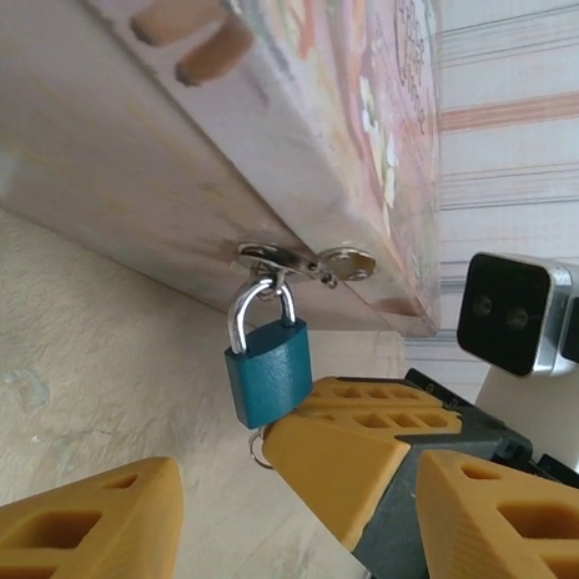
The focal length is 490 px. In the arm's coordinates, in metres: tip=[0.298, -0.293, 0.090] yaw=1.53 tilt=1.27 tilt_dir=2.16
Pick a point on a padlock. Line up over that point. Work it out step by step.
Padlock: pixel (268, 372)
Where the gripper would land: (19, 447)
Error right in the image ~ 0.029 m
Error up in the image ~ 0.019 m
Image right, in the arm's axes = (cos(yaw), sin(yaw)) = (cos(1.53), sin(1.53)) = (0.041, 0.999)
Image up, in the arm's axes = (-sin(yaw), cos(yaw)) = (-0.999, 0.041)
Move = error right * image right + error up * image up = 0.029 * (0.041, 0.999) + 0.019 * (-0.999, 0.041) = (-0.018, 0.030) m
New position = tip + move = (0.298, -0.293) + (-0.018, 0.030) = (0.280, -0.263) m
Distance to move = sqrt((-0.018)**2 + 0.030**2) = 0.035 m
Already lined up (within 0.02 m)? 0.035 >= 0.02, so no
